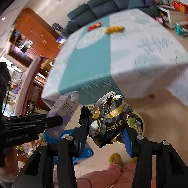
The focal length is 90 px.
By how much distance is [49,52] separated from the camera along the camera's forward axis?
8.004 ft

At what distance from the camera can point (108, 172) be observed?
0.409 metres

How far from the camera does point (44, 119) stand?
0.126 meters

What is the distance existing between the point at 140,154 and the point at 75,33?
2.674 feet

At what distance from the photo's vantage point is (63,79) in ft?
1.158

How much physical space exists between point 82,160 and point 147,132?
2.596ft

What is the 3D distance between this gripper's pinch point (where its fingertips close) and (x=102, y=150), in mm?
830

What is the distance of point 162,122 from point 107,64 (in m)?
0.725

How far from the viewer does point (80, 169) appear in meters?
0.783

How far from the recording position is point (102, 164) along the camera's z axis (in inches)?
27.40

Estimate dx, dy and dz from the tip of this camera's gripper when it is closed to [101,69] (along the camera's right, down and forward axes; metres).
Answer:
(0.006, -0.116, 0.134)

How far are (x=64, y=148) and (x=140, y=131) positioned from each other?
0.624m

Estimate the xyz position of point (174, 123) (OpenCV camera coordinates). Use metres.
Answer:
(0.700, 0.248, 0.502)

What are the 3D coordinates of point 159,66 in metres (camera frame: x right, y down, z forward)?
(0.162, -0.074, 0.171)

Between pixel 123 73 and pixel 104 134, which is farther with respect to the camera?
pixel 123 73

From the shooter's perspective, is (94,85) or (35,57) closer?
(94,85)

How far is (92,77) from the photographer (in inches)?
10.54

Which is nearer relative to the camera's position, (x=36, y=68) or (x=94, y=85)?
(x=94, y=85)

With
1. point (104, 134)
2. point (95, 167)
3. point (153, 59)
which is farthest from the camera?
point (95, 167)

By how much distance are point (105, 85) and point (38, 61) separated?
1338mm

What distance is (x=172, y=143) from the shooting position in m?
0.445

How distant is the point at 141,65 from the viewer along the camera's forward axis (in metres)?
0.195

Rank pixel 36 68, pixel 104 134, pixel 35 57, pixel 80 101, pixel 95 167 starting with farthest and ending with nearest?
pixel 35 57
pixel 36 68
pixel 95 167
pixel 80 101
pixel 104 134

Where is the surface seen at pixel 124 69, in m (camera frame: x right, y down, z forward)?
(0.080, -0.065, 0.217)

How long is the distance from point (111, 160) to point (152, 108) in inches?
24.18

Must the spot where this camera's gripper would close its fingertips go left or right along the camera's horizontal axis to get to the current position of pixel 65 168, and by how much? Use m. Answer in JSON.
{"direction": "left", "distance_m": 0.037}

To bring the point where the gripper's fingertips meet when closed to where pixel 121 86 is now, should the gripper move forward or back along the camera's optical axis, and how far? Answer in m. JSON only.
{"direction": "forward", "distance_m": 0.153}
